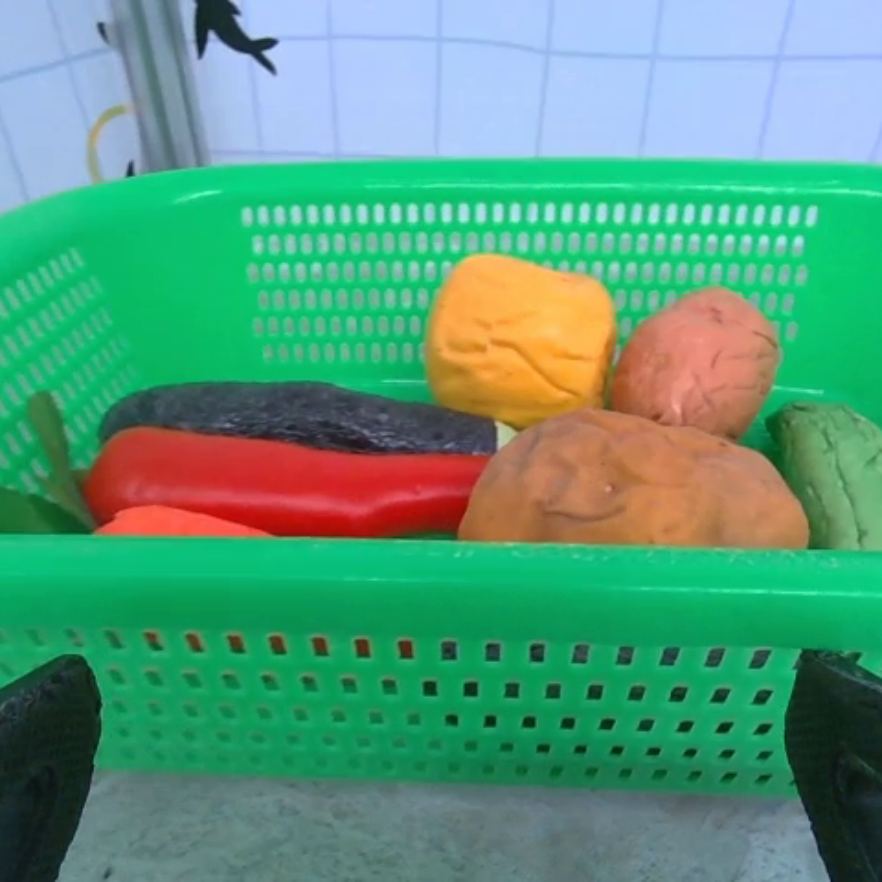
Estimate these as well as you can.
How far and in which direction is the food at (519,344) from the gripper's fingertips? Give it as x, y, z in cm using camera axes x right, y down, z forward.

(2.9, -6.8, 16.1)

